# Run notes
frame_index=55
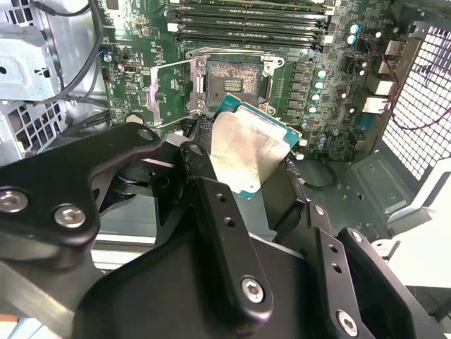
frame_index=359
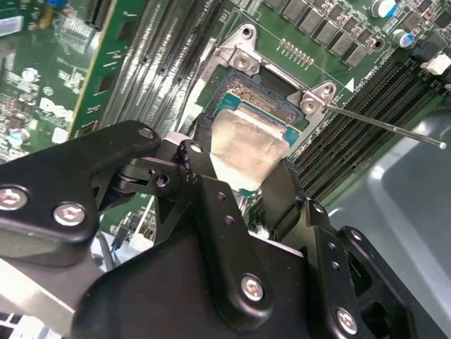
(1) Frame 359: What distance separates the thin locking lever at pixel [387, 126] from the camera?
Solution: around 0.118 meters
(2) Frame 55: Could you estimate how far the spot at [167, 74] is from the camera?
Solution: around 0.303 meters
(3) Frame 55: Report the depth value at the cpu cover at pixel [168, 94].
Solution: around 0.316 meters
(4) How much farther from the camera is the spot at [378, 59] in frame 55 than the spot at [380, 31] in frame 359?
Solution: 0.139 meters
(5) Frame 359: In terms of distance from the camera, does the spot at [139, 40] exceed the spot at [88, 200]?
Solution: yes
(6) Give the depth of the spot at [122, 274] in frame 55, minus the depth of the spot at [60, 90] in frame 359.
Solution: -0.104 meters
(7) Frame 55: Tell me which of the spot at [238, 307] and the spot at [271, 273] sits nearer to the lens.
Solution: the spot at [238, 307]
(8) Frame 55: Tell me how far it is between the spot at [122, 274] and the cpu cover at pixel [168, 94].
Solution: around 0.280 meters
